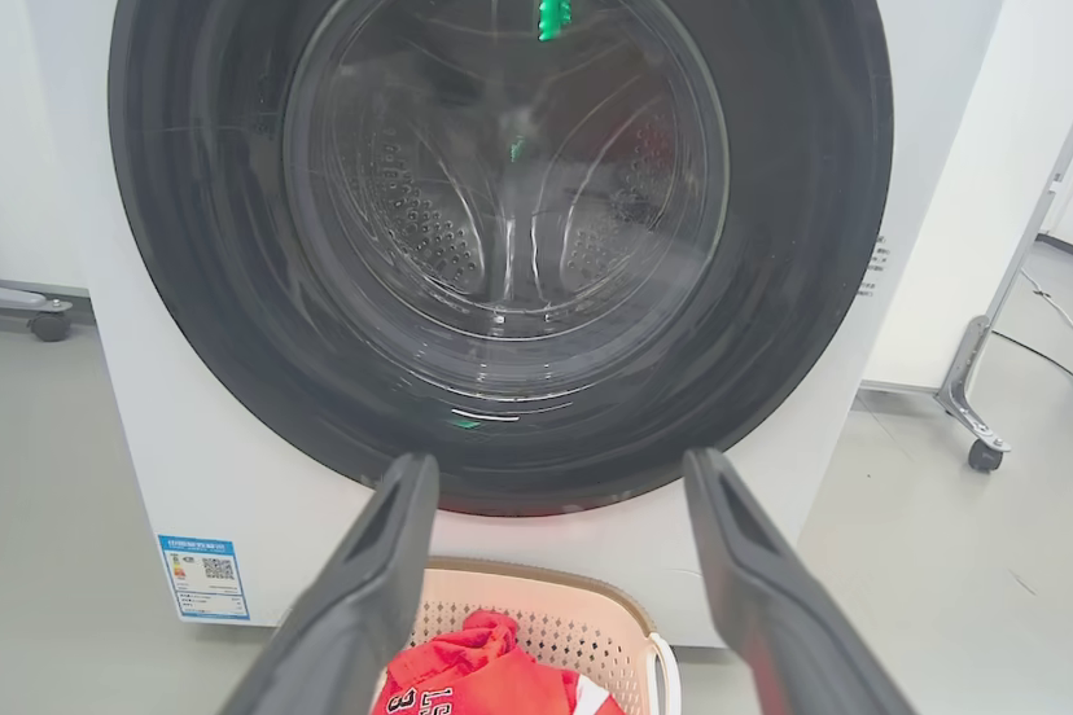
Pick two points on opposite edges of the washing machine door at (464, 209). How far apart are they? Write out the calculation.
Actual span ≈ 48.6 cm
Opposite edges: (126, 209), (881, 209)
Span in the image = 881 − 126 = 755 px
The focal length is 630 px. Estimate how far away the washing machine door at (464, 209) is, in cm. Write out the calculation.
Depth = focal length × actual span ÷ span in the image = 630 × 48.6 ÷ 755 = 40.6 cm
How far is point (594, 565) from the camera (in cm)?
59.9
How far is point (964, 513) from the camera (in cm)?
110.4
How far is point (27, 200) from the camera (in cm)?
98.8
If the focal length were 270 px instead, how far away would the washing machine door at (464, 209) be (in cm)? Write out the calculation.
Depth = focal length × actual span ÷ span in the image = 270 × 48.6 ÷ 755 = 17.4 cm
